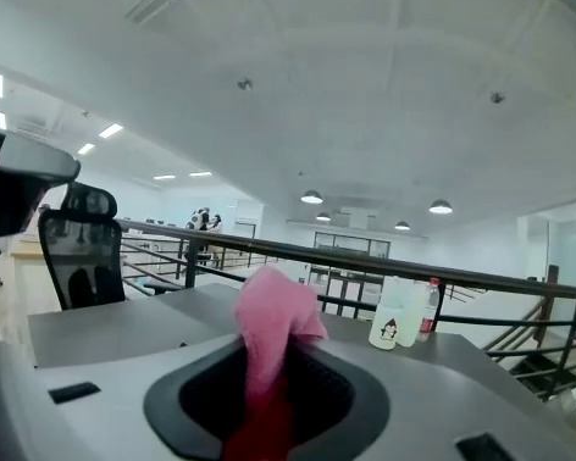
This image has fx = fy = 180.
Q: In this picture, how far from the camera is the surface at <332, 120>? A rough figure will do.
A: Around 3.2 metres.
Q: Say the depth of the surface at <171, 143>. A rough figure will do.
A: I'd estimate 2.3 metres.
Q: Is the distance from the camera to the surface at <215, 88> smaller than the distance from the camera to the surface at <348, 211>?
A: Yep
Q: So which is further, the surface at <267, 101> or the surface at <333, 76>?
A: The farther one is the surface at <267, 101>.
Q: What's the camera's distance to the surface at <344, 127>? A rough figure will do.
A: I'd estimate 3.3 metres.
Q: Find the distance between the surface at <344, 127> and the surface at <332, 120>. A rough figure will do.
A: It's about 0.3 metres.
